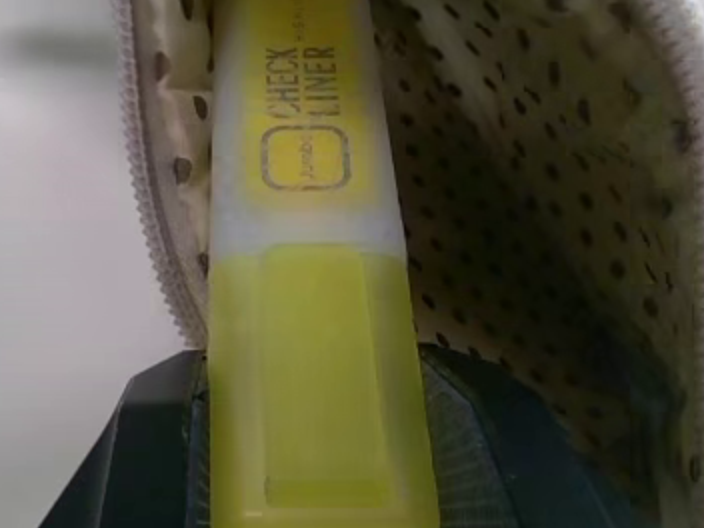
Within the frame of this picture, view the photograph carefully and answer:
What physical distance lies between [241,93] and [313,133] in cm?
1.2

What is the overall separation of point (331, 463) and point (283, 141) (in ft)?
0.148

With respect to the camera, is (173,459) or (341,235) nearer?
(173,459)

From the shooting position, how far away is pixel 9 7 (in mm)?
162

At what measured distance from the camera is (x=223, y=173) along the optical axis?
0.105m

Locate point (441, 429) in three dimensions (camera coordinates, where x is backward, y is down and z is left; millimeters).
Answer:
(-89, 18, -10)

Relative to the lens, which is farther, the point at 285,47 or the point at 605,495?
the point at 285,47

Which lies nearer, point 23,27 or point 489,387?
point 489,387

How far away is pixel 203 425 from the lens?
82mm

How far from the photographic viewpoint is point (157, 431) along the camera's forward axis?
0.242 feet

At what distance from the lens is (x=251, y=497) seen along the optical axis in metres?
0.080

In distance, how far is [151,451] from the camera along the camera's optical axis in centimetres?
7.1

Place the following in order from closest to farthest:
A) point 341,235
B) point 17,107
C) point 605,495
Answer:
point 605,495 → point 341,235 → point 17,107

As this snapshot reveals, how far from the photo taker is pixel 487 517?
0.071 metres

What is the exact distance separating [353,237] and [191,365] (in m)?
0.026

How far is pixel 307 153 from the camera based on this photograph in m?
0.107

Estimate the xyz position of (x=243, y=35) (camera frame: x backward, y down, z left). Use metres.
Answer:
(-0.116, -0.033, 0.016)

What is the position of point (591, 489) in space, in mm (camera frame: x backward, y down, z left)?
(-70, 19, -20)

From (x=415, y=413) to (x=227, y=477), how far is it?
0.88 inches

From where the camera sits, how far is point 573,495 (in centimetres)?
6.8

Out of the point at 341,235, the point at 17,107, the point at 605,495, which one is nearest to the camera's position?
the point at 605,495

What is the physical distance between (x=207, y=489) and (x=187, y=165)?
6.2 centimetres
